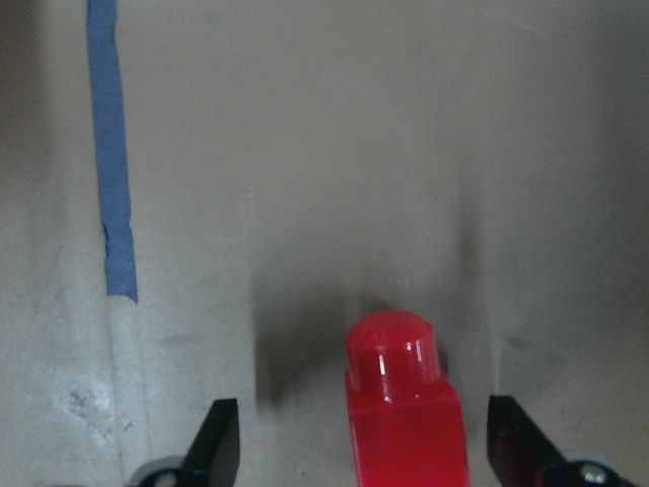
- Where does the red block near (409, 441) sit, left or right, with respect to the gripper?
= right
